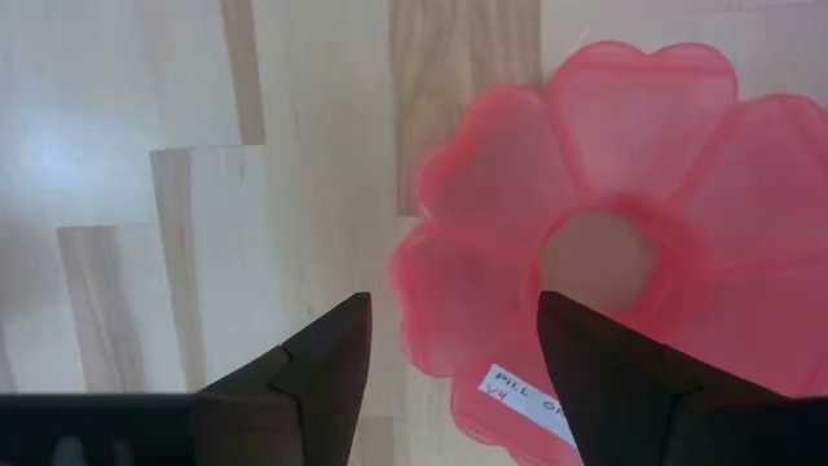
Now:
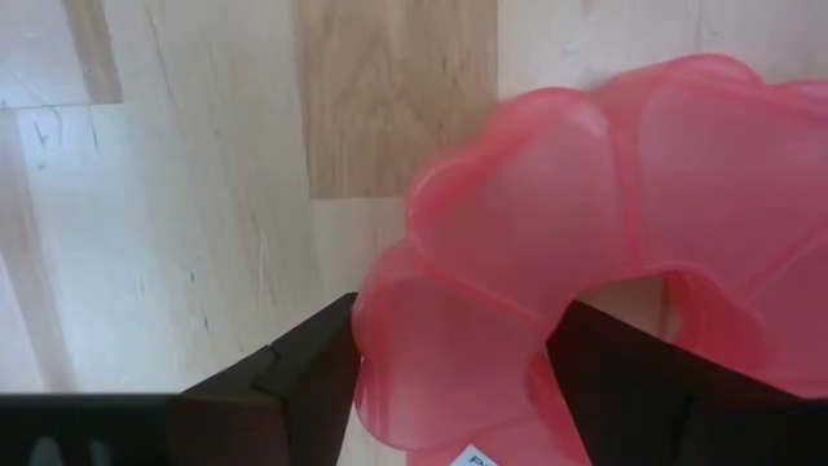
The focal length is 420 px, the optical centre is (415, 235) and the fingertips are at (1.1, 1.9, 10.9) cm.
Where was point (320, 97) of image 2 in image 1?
[409, 143]
